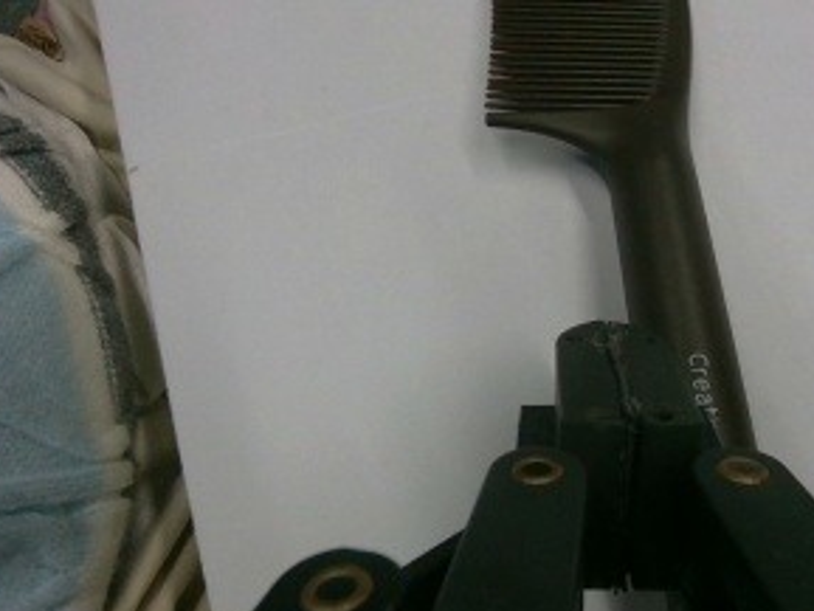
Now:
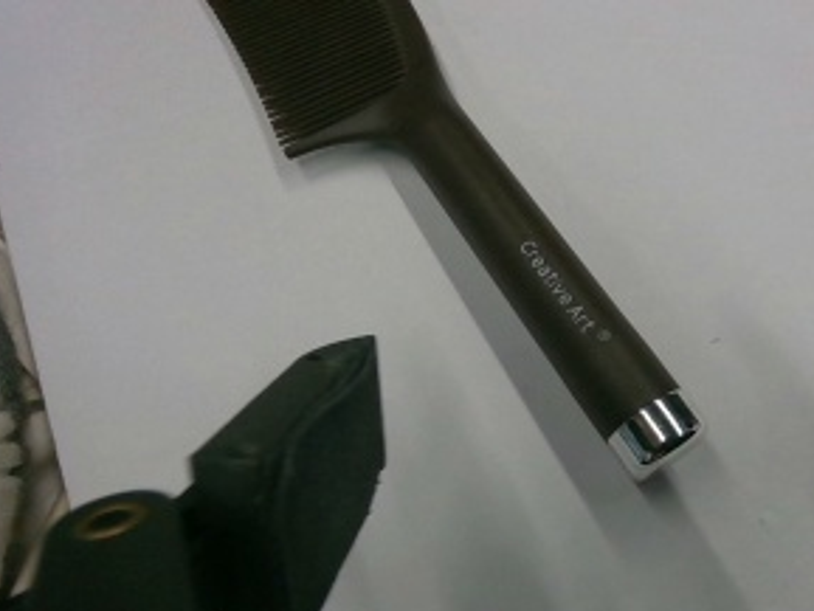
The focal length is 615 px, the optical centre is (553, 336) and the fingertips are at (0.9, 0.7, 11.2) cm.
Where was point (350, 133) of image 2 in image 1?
[563, 130]
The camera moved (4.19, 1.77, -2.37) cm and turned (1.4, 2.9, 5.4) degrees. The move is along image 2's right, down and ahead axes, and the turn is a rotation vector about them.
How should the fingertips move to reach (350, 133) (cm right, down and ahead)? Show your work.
Match in image 1: (563, 130)
Lens distortion: small
With the camera's turn undone = (563, 130) rotated by (-1.4, -2.9, -5.4) degrees = (513, 148)
Parallax in x = 513 - 350 = 163 px
Pixels from centre = 513 - 553 = -40 px
Depth = (focal length · move right - pixels from centre · move ahead) / parallax = (615 · 4.19 - (-40) · (-2.37)) / 163 = (2576.85 - 94.8) / 163 = 2482.05 / 163 = 15.2 cm
Right of the camera = (x - centre x) · depth / focal length = (350 - 553) · 15.2 / 615 = -5.0 cm
Down from the camera = (y - centre y) · depth / focal length = (133 - 336) · 15.2 / 615 = -5.0 cm
From the fingertips = (right, down, depth) - fingertips = (-5.0, -5.0, 15.2) - (0.9, 0.7, 11.2) = (-5.9, -5.7, 4.0) cm
Between the fingers? no
